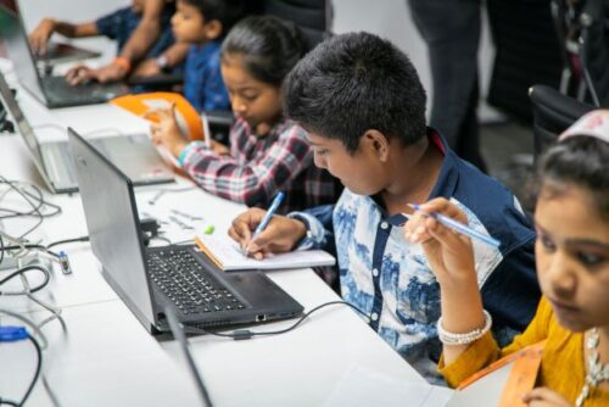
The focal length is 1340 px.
Q1. For a two-finger grasp, how wide is the blue pen at (458, 227)?
A1. 0.01 m

Q2. What's the range from the camera to the laptop keyboard at (189, 283)?
A2. 1.83 m

Q3. Okay, and how long is the open laptop at (166, 262)?
A3. 0.35 m

